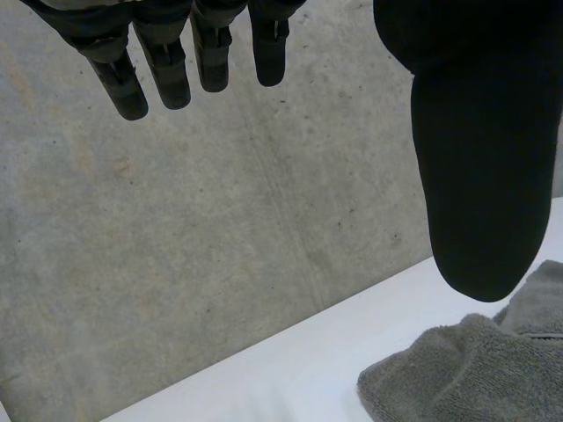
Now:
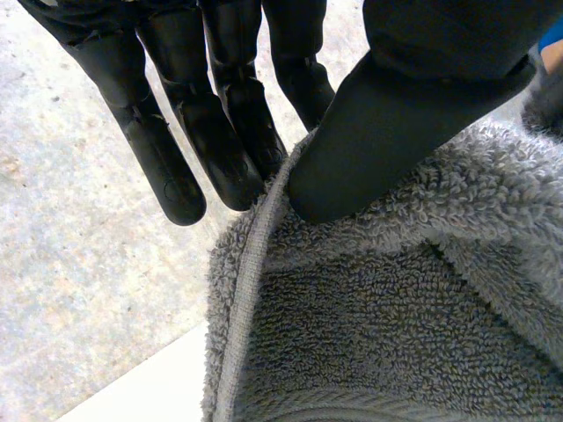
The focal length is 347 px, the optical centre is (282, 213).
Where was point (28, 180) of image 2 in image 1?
[135, 178]
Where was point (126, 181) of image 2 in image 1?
[219, 187]
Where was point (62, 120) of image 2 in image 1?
[170, 123]
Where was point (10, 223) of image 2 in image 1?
[116, 217]
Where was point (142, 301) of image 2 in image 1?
[220, 304]
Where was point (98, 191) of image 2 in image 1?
[193, 194]
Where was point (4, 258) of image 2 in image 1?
[108, 248]
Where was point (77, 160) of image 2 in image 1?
[179, 163]
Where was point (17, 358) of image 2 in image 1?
[108, 340]
